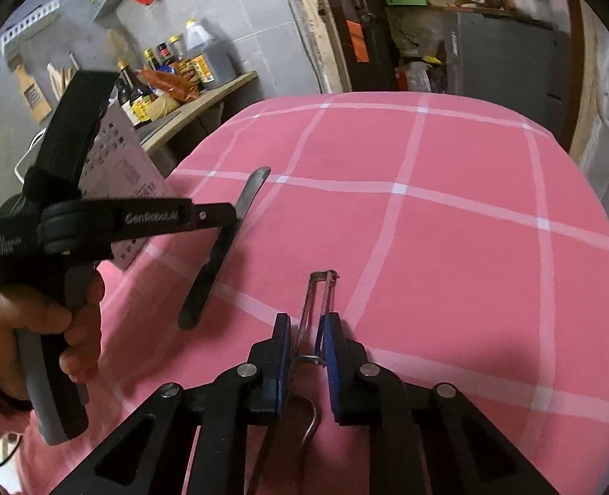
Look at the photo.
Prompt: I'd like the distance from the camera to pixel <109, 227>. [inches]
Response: 3.3 inches

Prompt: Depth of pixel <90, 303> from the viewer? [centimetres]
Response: 10.2 centimetres

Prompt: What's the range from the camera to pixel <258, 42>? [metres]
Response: 0.533 metres

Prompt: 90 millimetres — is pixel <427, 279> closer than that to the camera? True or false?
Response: false

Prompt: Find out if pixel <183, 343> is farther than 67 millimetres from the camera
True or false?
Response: true

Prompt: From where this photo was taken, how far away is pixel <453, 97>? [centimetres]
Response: 20.2 centimetres

